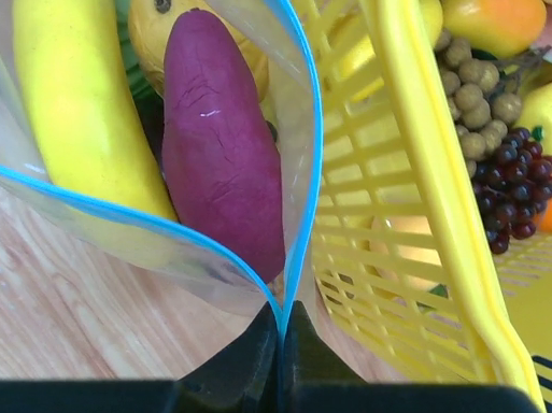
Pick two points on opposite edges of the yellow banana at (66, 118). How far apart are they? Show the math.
Actual size ≈ 3.4 cm
Endpoints: (31, 129), (131, 99)
Apparent size = √((131 - 31)² + (129 - 99)²) = 104 px
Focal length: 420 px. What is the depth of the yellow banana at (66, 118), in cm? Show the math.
Distance = focal length · actual size / apparent size = 420 · 3.4 / 104 = 13.7 cm
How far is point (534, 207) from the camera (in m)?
0.373
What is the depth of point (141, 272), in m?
0.322
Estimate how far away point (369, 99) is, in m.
0.175
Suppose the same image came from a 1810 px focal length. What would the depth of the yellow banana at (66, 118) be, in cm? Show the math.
Distance = focal length · actual size / apparent size = 1810 · 3.4 / 104 = 59.2 cm
